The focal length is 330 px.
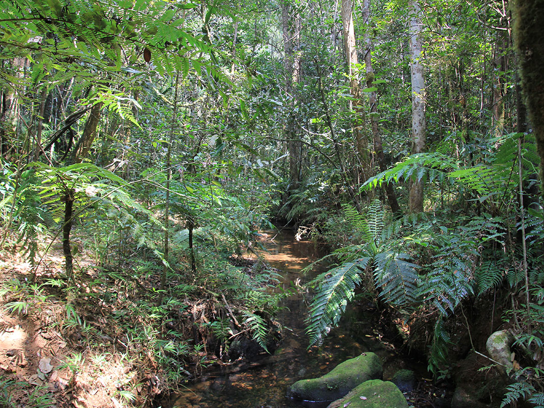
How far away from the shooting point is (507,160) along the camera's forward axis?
116 inches

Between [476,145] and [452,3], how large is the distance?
2.36m

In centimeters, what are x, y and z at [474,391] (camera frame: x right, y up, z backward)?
(186, -173, -311)

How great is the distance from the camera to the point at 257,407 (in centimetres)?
329

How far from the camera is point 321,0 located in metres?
12.9

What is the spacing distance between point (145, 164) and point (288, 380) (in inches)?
170

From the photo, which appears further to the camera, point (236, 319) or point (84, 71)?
point (236, 319)

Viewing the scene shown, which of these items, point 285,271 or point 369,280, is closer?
point 369,280

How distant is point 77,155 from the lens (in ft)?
14.6

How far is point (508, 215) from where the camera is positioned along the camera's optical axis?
2.94 meters

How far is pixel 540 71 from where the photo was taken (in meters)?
0.84

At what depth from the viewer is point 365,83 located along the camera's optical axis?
20.9 ft

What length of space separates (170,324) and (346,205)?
290 cm

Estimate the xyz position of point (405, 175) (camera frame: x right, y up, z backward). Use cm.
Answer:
(146, 31, -368)

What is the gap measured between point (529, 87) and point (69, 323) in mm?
3434

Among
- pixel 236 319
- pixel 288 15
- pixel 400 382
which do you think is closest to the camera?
pixel 400 382

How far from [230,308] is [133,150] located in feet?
8.53

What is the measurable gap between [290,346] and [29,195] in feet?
11.5

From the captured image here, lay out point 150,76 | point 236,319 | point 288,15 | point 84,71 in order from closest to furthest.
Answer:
point 84,71 < point 150,76 < point 236,319 < point 288,15

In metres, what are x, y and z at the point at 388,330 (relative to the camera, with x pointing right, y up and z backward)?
(1.64, -1.77, -4.72)

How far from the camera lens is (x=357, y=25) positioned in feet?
28.2

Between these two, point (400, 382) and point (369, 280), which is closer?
point (400, 382)

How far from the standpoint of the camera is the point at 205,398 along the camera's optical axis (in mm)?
3341
